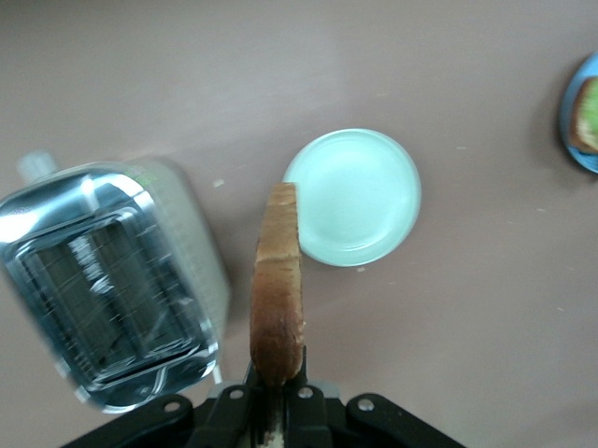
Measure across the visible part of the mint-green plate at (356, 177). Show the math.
Actual span ≈ 19.8 cm
Edges: (339, 131), (372, 260)
Span in pixels = √((372 − 339)² + (260 − 131)²) = 133 px
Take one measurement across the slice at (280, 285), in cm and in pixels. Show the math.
Actual span ≈ 1.7 cm
Edges: (252, 285), (300, 285)
Span in pixels = 300 − 252 = 48 px
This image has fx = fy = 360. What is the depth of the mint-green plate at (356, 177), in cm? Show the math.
Depth = focal length × actual span / span in pixels = 360 × 19.8 / 133 = 53.6 cm
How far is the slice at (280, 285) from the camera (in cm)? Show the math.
Depth = focal length × actual span / span in pixels = 360 × 1.7 / 48 = 12.8 cm
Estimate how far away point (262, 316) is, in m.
0.121
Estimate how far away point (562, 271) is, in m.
0.621
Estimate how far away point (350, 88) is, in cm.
50.9
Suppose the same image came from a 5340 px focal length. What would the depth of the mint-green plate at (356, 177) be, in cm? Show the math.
Depth = focal length × actual span / span in pixels = 5340 × 19.8 / 133 = 795.0 cm
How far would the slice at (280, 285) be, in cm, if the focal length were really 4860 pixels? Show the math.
Depth = focal length × actual span / span in pixels = 4860 × 1.7 / 48 = 172.1 cm
